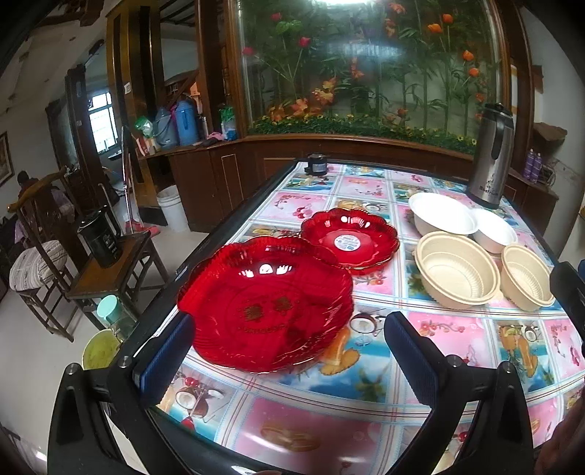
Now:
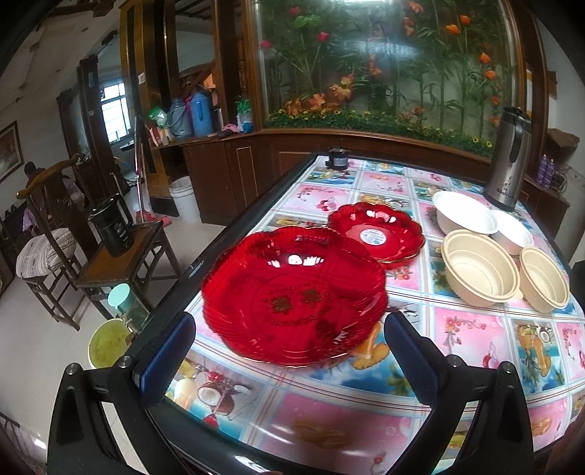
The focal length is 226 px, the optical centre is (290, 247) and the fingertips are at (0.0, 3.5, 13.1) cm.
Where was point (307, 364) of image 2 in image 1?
[276, 370]
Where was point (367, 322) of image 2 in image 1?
[333, 329]
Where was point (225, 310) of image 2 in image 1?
[200, 319]
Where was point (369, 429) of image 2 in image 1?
[337, 433]
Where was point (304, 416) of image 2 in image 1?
[273, 420]
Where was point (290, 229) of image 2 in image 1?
[262, 239]
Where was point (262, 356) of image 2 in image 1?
[234, 362]
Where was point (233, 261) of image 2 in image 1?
[207, 273]
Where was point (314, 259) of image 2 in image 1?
[286, 268]
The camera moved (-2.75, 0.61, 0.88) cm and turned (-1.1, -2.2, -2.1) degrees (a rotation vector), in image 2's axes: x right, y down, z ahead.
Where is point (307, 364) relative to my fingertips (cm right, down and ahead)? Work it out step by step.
Same point in image 1: (276, 370)
Lens distortion: too large to triangulate
Estimated depth ≈ 16.5 cm
Right of the camera ≈ 1.4 cm
Down from the camera ≈ 9.5 cm
From the fingertips = (right, down, depth) − fingertips = (1.4, 9.5, 16.5) − (0.0, 3.5, 13.1) = (1.4, 6.0, 3.4) cm
Between the fingers? no
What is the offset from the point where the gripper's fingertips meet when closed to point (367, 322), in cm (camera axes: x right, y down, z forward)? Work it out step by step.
Same point in image 1: (333, 329)
Lens distortion: too large to triangulate
Estimated depth ≈ 19.2 cm
Right of the camera ≈ 7.2 cm
Down from the camera ≈ 6.9 cm
From the fingertips = (right, down, depth) − fingertips = (7.2, 6.9, 19.2) − (0.0, 3.5, 13.1) = (7.2, 3.4, 6.1) cm
Between the fingers? no
